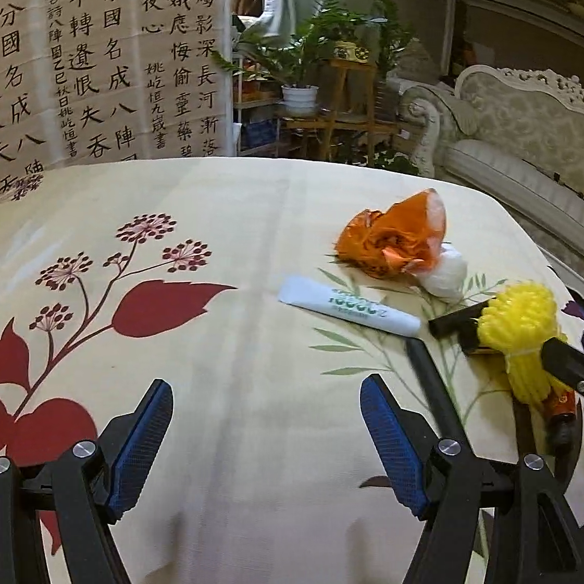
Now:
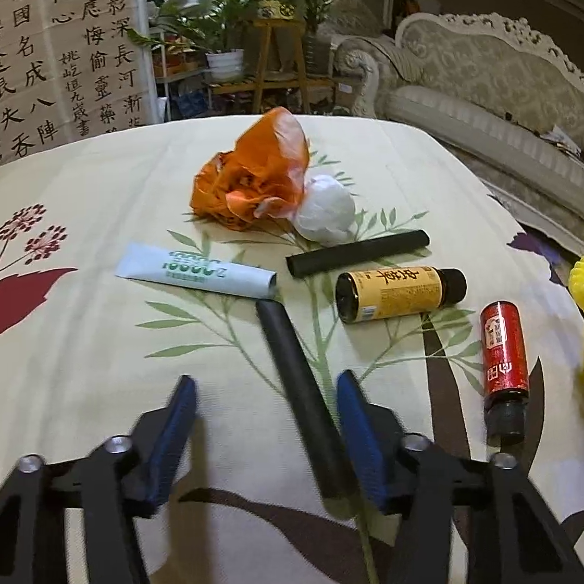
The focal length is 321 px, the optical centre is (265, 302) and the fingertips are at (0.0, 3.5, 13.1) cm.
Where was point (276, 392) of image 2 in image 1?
[424, 407]
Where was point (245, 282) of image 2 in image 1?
[401, 324]
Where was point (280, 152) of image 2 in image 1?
[426, 224]
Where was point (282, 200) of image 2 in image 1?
[424, 262]
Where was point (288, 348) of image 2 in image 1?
[431, 376]
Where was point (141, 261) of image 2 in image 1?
[304, 292]
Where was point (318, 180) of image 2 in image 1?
[447, 249]
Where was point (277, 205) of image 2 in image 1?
[419, 265]
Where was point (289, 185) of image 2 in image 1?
[429, 251]
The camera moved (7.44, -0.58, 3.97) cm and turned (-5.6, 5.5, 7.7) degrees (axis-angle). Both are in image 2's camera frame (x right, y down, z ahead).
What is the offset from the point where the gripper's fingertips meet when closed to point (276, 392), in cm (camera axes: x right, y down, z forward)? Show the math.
In image 1: (424, 407)
Lens distortion: too large to triangulate
Estimated depth ≈ 13.0 cm
Right of the camera = (x - centre x) × depth / focal length = (276 - 265) × 13.0 / 321 = 0.4 cm
Down from the camera = (y - centre y) × depth / focal length = (392 - 302) × 13.0 / 321 = 3.6 cm
From the fingertips = (right, down, depth) - fingertips = (0.4, 3.6, 13.0) - (0.0, 3.5, 13.1) = (0.4, 0.1, -0.1) cm
Between the fingers? yes
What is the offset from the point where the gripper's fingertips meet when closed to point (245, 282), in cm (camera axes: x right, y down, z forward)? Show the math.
In image 1: (401, 324)
Lens distortion: too large to triangulate
Estimated depth ≈ 15.2 cm
Right of the camera = (x - centre x) × depth / focal length = (245 - 265) × 15.2 / 321 = -0.9 cm
Down from the camera = (y - centre y) × depth / focal length = (282 - 302) × 15.2 / 321 = -0.9 cm
From the fingertips = (right, down, depth) - fingertips = (-0.9, -0.9, 15.2) - (0.0, 3.5, 13.1) = (-0.9, -4.4, 2.1) cm
Between the fingers? no
